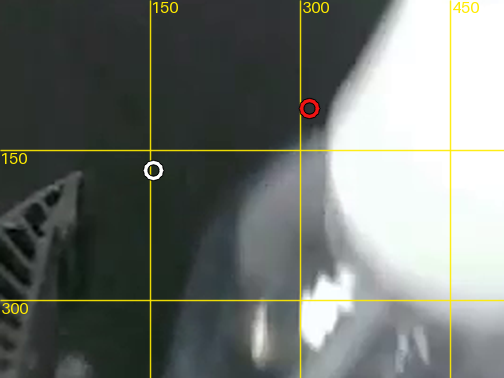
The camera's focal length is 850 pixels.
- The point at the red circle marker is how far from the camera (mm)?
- Roughly 216 millimeters.
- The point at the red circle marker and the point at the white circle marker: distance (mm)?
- Roughly 44 millimeters.
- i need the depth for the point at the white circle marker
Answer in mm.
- Roughly 198 millimeters.
